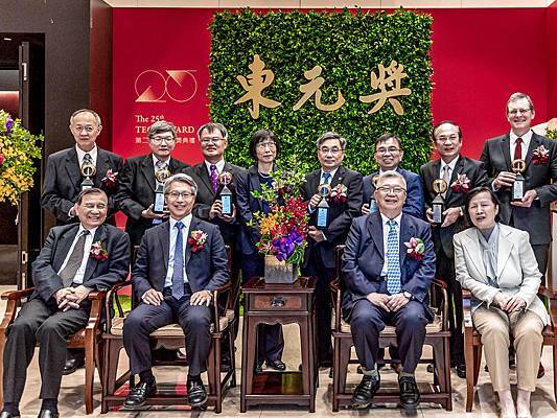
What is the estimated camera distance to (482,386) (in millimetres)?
4855

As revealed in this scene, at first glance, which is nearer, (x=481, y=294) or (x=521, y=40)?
(x=481, y=294)

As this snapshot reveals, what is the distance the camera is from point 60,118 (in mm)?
7384

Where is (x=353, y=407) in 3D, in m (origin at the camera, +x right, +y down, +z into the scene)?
(0.45, 1.20, 4.43)

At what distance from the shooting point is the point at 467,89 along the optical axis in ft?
27.7

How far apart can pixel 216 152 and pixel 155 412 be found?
1830mm

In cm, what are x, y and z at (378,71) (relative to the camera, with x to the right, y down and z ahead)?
(102, -140, 749)

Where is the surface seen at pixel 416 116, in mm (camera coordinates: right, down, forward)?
(1411, -946, 7499)

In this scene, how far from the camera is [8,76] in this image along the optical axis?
975cm

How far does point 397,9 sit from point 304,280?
396 centimetres

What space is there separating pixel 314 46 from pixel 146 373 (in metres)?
4.26

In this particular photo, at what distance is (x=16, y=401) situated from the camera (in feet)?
13.3

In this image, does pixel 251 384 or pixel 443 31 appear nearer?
pixel 251 384

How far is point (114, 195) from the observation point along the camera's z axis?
5270mm

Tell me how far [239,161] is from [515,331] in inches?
157

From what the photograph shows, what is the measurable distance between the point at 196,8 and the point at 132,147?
178cm

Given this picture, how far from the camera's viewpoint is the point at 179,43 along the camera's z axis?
8509 millimetres

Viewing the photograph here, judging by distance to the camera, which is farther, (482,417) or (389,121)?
(389,121)

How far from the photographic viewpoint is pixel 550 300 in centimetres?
439

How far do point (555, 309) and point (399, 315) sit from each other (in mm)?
945

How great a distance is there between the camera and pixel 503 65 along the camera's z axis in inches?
331
